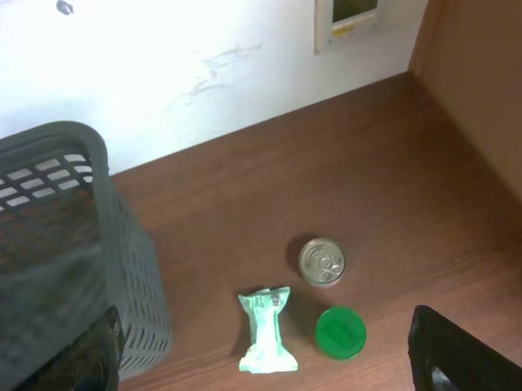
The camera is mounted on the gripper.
Does the left side of the frame lie nearer to the basket at x=39, y=260 than the right side does?
Yes.
Turning the photo upside down by flipping it top to bottom, on which side would the basket at x=39, y=260 appear, left or right?
Left.
